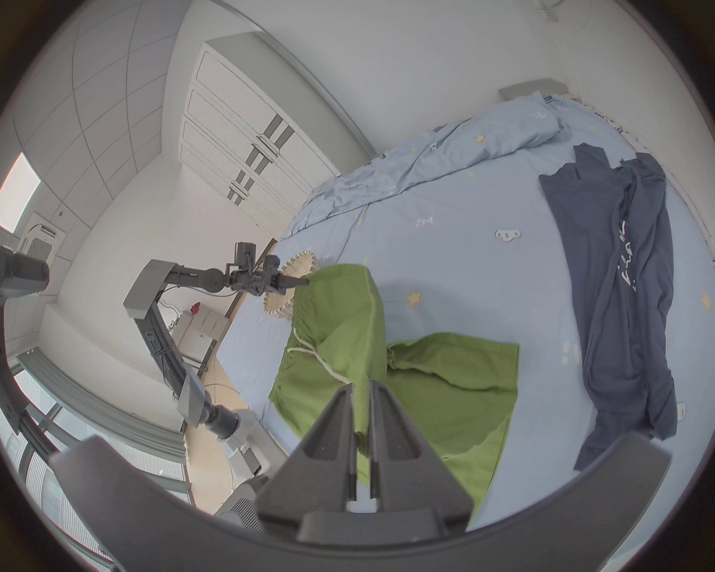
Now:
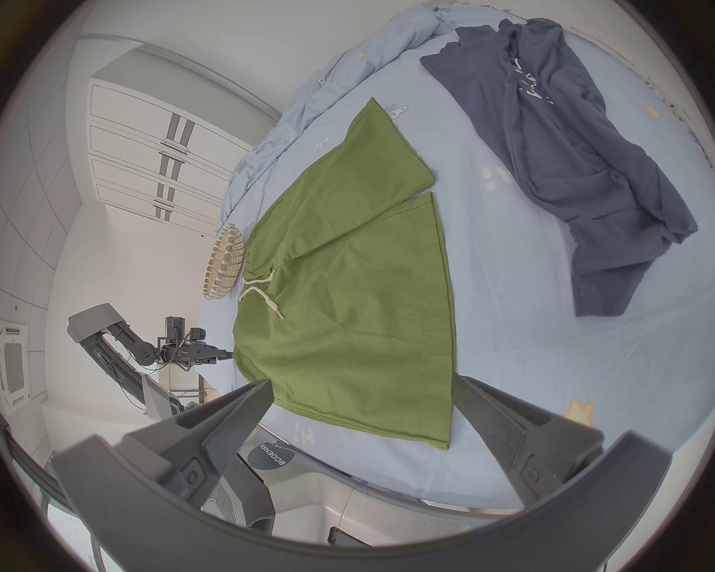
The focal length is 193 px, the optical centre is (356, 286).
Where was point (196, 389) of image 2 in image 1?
[201, 361]
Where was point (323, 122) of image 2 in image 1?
[428, 195]
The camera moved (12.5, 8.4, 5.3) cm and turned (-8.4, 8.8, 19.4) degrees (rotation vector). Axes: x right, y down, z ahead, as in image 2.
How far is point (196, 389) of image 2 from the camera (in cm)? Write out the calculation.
Same point in image 1: (201, 361)
Lens distortion: too large to triangulate
Estimated depth ≈ 240.0 cm
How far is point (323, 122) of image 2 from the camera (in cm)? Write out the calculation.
Same point in image 1: (428, 195)
Lens distortion: too large to triangulate
Estimated depth ≈ 47.5 cm
